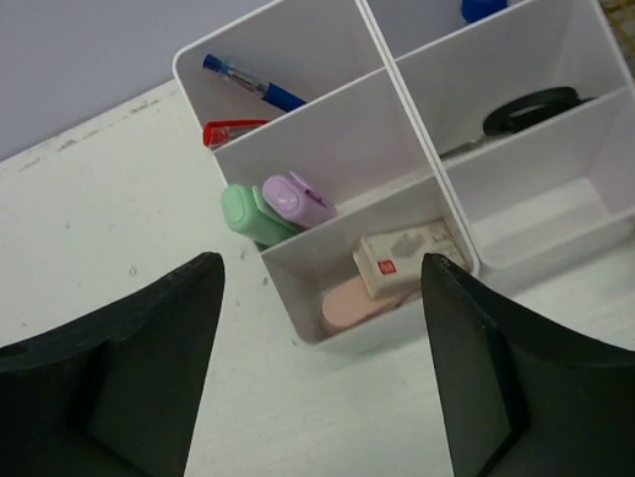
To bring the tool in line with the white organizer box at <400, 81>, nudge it right.
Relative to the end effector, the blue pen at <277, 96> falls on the left.
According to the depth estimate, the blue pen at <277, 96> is 255 mm from the camera.
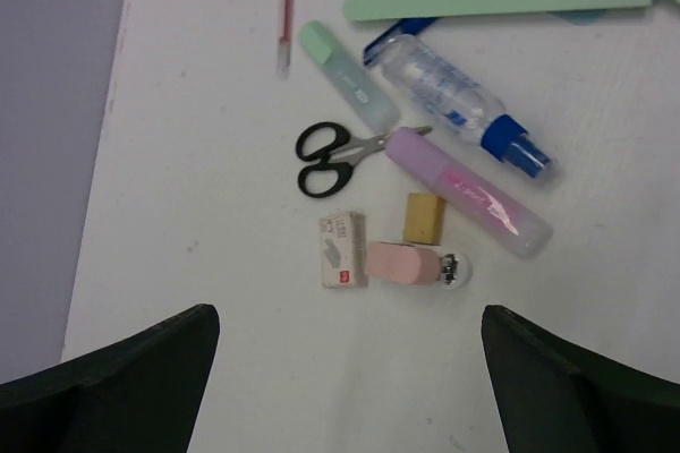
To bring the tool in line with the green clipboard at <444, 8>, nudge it right.
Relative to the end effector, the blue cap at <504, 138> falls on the right.
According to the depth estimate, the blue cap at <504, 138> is 242 mm from the camera.
